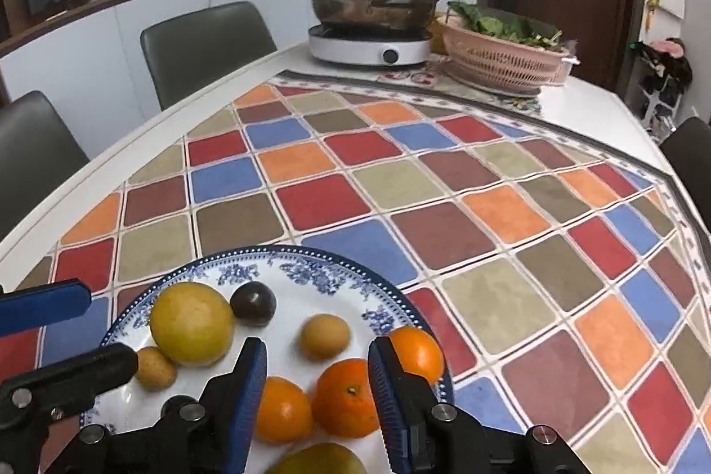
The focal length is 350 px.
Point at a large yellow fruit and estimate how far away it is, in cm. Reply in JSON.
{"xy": [191, 319], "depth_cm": 17.2}
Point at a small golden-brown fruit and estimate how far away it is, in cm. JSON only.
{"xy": [326, 334], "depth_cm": 18.5}
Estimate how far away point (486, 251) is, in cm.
24.9
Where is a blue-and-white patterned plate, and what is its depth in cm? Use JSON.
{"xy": [310, 281], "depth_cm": 22.8}
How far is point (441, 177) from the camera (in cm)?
32.0
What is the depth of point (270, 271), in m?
0.236
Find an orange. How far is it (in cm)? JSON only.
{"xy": [344, 411], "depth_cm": 14.8}
